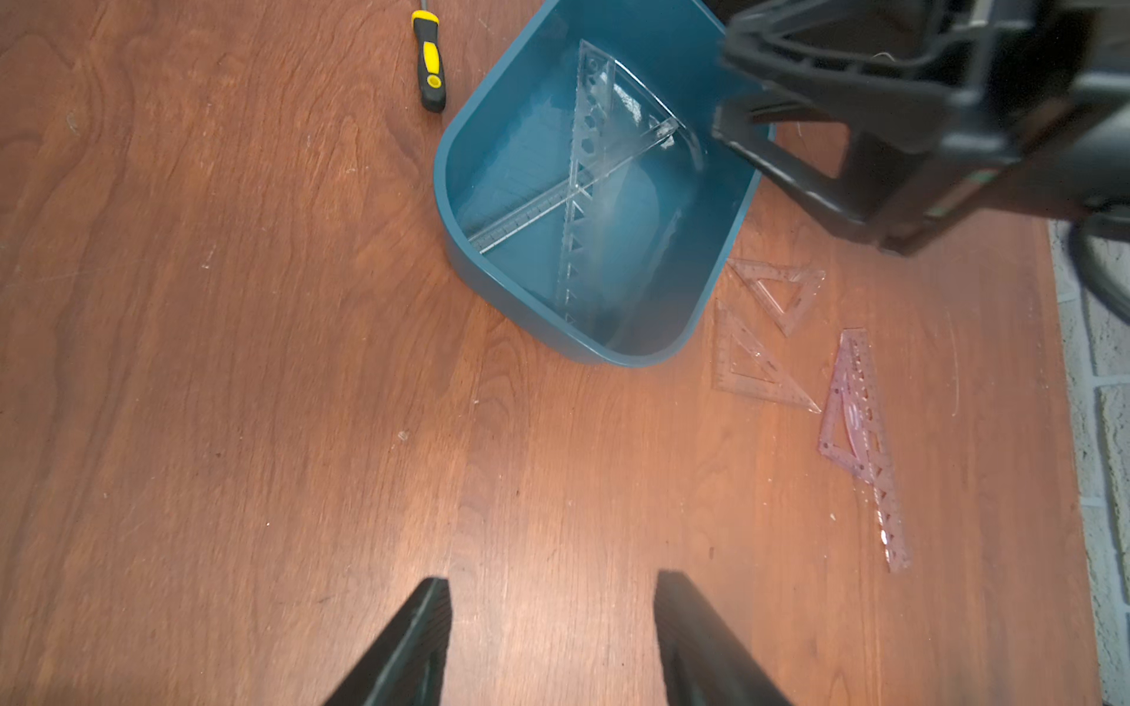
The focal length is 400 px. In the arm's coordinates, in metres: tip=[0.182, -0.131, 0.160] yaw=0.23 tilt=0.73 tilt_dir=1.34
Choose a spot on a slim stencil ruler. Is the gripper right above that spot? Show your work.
Slim stencil ruler: pixel (853, 393)
Spot straight below the gripper: (463, 493)
Error right in the picture ≈ 0.352 m
Error up in the picture ≈ 0.065 m
Picture right, in the arm's axes = (cos(yaw), sin(yaw)) = (cos(0.23), sin(0.23)) = (0.974, 0.228)
Picture up, in the arm's axes = (-sin(yaw), cos(yaw)) = (-0.228, 0.974)
Move = error right × picture right + error up × picture up = 0.352 × (0.974, 0.228) + 0.065 × (-0.228, 0.974) = (0.328, 0.144) m
Goal = tip + move = (0.182, -0.131) + (0.328, 0.144) = (0.510, 0.013) m
Distance to move = √(0.328² + 0.144²) = 0.358 m
Lined up (within 0.02 m)? 0.358 ≥ 0.02, so no
